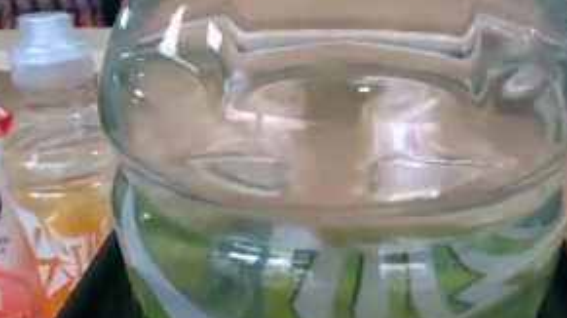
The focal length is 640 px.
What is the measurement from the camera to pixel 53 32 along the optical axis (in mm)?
306

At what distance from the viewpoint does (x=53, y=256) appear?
317 millimetres

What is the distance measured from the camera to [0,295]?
0.388 metres

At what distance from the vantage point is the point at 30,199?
0.311 meters

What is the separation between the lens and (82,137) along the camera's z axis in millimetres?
311
